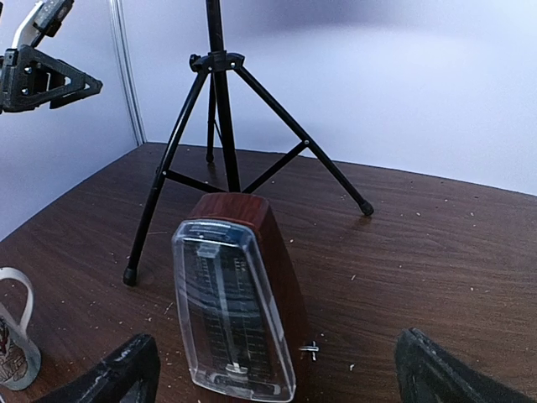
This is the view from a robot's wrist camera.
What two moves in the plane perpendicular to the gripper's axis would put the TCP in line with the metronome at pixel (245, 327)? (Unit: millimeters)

16 millimeters to the left, 36 millimeters down.

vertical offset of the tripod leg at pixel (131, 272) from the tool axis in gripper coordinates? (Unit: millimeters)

137 millimeters down.

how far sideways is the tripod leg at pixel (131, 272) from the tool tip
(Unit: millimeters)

189 millimeters to the left.

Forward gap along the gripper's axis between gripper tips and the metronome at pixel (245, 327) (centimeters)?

Around 4.3 centimeters.

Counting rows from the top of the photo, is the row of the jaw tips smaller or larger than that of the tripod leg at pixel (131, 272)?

Larger.

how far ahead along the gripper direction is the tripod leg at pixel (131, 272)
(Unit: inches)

Around 8.3 inches.

